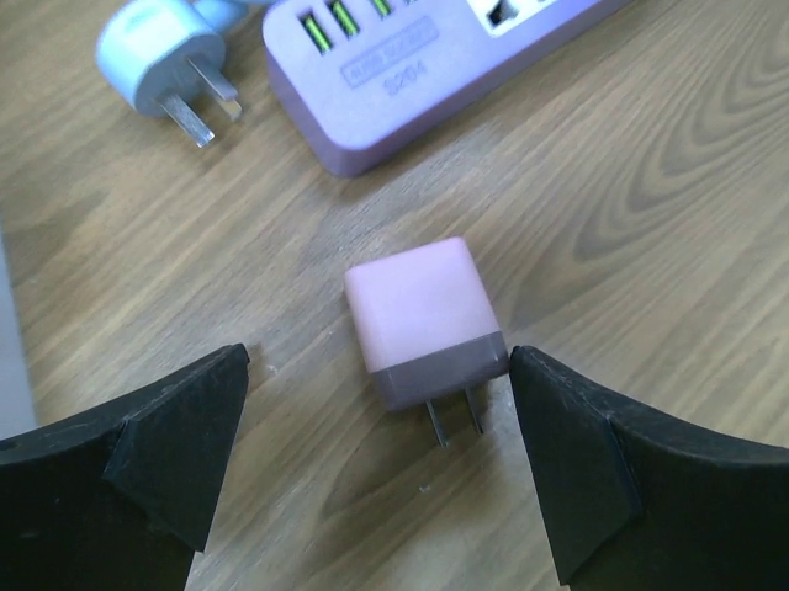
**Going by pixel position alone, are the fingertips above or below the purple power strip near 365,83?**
Below.

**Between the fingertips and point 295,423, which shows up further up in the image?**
The fingertips.

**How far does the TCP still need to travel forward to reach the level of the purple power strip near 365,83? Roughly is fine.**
About 6 cm.

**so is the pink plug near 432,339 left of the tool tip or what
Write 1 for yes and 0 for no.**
0

